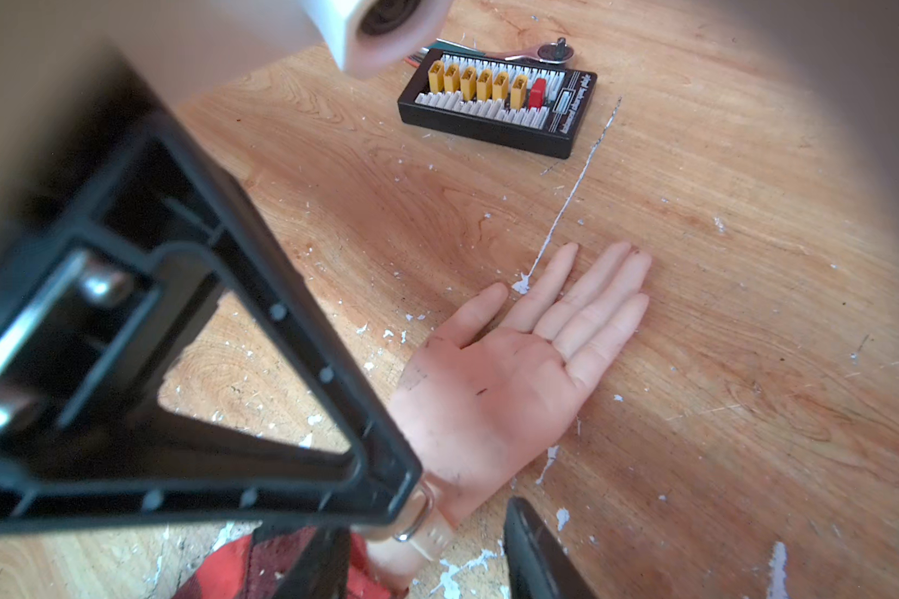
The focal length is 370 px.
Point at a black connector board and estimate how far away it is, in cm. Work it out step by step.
Pixel: (495, 110)
Endpoints: (409, 80), (583, 116)
Span in the image = √((583 − 409)² + (116 − 80)²) = 178 px
Physical span ≈ 14.2 cm
Distance = focal length × physical span / span in the image = 370 × 14.2 / 178 = 29.5 cm
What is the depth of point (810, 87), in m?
0.265
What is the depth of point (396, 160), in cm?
29.7
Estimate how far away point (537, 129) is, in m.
0.263
